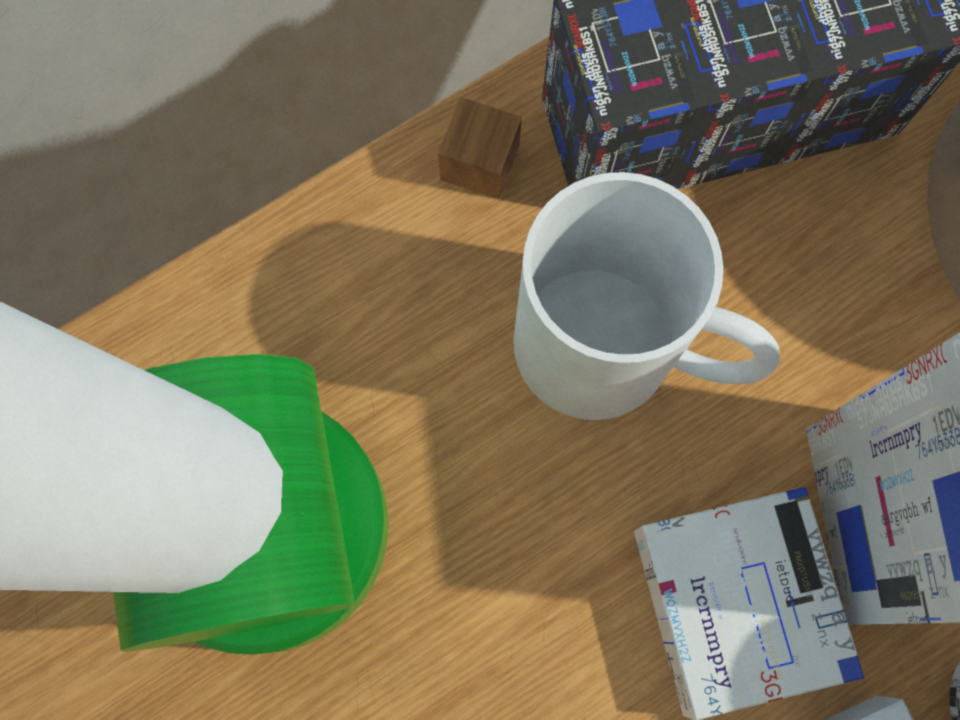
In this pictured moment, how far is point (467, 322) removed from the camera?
1.727ft

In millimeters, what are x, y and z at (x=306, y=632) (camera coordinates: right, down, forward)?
(-73, 114, 459)

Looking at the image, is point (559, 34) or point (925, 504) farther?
point (559, 34)

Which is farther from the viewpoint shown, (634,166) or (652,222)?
(634,166)

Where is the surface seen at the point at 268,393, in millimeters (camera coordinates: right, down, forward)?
(-75, 12, 390)

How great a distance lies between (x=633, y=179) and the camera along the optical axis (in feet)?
1.388

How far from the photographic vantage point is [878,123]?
0.527 metres

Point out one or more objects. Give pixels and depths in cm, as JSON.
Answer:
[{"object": "mug", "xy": [624, 298], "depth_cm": 52.5}]

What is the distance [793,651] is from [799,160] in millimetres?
239

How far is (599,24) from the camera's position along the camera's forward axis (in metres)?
0.462

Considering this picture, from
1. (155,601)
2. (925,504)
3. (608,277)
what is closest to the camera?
(155,601)

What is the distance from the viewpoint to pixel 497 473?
509 millimetres

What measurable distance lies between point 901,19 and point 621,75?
0.122m

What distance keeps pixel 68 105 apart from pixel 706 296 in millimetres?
678

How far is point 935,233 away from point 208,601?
1.252 feet

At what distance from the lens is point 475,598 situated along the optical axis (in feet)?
1.625

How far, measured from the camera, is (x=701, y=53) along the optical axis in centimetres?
45.9

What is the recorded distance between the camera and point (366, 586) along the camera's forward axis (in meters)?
0.470
